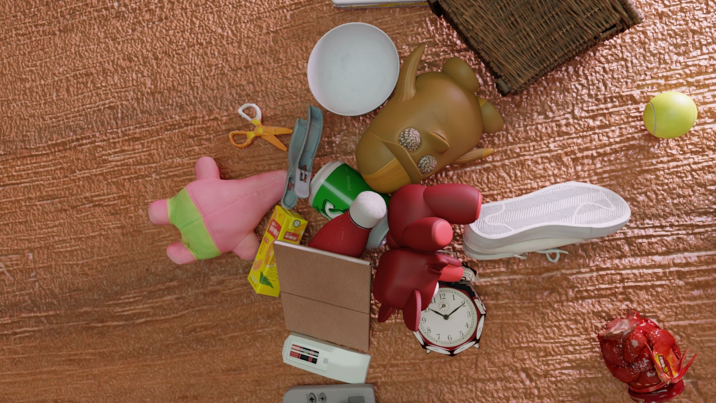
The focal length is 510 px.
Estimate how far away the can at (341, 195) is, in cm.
79.6
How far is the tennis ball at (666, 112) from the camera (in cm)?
71.9
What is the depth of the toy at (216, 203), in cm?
84.4
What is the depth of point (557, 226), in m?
0.704
